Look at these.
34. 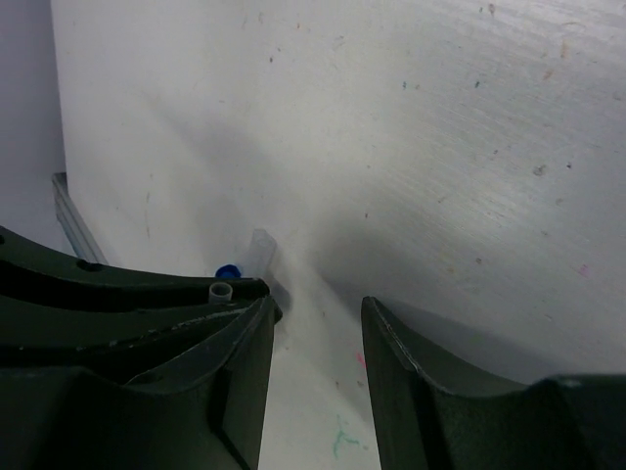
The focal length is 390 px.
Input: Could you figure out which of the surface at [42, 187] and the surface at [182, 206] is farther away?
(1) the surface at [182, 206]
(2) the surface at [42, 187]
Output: (2)
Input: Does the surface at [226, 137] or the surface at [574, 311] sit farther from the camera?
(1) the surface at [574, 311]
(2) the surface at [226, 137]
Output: (2)
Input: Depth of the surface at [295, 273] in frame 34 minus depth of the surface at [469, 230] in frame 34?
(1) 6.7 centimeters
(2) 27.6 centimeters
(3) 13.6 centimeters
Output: (1)
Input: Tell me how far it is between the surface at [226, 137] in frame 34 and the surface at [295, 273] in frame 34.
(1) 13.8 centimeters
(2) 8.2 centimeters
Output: (2)
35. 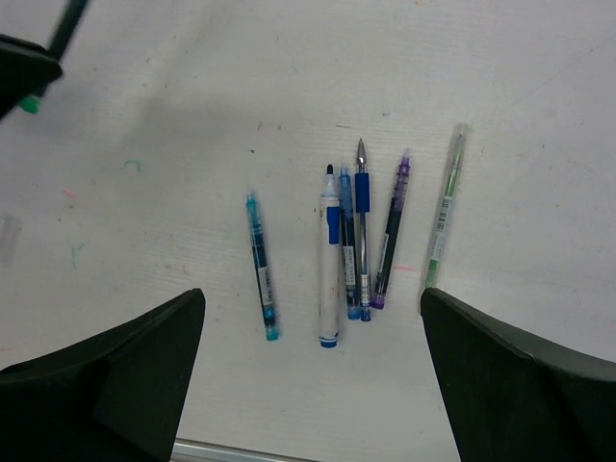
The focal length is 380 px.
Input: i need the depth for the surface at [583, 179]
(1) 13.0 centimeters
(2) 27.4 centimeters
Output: (2)
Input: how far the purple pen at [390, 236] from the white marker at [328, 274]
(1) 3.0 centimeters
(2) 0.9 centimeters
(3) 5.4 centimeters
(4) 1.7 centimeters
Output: (3)
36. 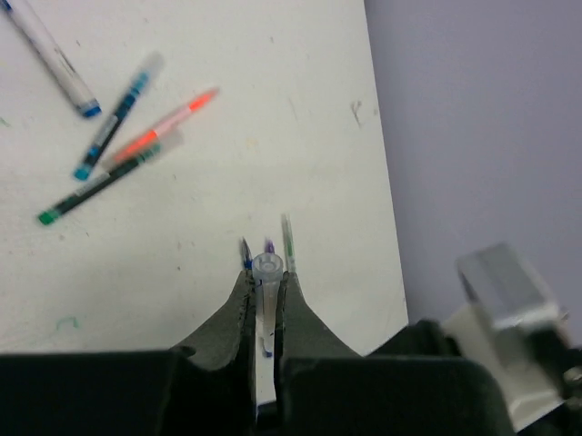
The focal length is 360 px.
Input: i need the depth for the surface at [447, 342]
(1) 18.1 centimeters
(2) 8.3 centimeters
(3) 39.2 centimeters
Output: (1)
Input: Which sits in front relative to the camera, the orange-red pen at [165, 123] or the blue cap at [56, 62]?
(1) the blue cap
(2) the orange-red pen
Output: (1)
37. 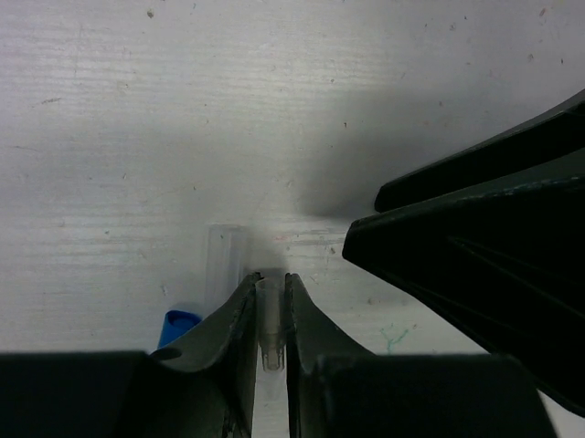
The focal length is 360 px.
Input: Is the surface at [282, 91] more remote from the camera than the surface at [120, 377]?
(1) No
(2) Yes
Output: (2)
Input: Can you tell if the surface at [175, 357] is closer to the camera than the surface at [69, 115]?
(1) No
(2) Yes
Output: (2)
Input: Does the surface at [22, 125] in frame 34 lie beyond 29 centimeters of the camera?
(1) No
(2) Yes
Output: (2)
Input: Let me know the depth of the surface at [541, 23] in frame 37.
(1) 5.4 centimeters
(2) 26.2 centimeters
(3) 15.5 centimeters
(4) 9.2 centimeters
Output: (3)
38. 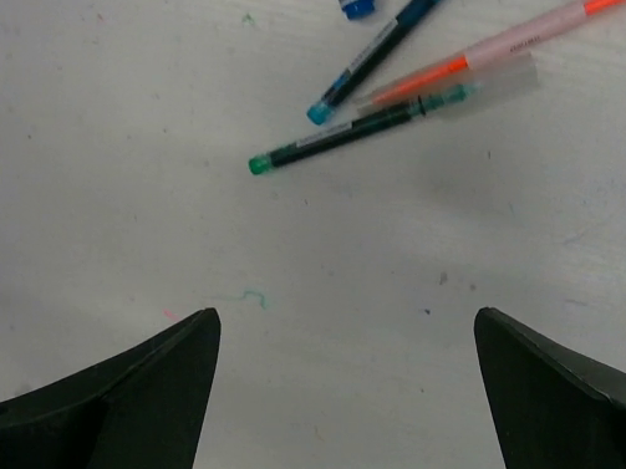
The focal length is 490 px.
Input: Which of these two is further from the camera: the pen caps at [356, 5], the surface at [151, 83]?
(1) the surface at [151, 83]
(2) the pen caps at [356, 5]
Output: (1)
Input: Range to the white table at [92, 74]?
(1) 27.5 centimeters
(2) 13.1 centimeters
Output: (1)
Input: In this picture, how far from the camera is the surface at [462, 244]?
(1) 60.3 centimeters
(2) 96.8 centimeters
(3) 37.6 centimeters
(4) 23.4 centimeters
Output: (4)
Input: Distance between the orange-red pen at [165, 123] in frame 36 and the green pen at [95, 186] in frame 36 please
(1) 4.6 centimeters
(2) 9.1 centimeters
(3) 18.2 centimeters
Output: (2)
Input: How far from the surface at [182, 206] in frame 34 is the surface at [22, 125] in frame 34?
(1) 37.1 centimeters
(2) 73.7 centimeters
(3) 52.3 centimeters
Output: (1)
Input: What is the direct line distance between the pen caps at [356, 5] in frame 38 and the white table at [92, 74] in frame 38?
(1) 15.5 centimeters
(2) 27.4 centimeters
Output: (1)
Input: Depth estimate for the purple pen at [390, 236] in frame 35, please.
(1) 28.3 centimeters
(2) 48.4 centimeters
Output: (1)
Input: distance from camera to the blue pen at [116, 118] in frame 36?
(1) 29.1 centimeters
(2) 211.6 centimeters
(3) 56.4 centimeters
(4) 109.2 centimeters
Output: (1)
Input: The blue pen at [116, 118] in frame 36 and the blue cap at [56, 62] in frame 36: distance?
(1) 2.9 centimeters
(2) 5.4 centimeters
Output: (2)
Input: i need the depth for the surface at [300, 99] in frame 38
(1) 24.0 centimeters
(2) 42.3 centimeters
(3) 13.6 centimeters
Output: (1)
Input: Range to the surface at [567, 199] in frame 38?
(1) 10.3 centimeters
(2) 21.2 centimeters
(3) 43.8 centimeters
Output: (2)
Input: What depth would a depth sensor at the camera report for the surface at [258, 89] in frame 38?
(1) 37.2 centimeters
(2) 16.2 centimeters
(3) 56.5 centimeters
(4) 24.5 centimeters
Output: (4)
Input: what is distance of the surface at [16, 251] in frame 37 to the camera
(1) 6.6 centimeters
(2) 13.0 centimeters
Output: (2)
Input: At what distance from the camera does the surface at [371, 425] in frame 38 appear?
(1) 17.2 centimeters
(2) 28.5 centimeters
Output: (2)
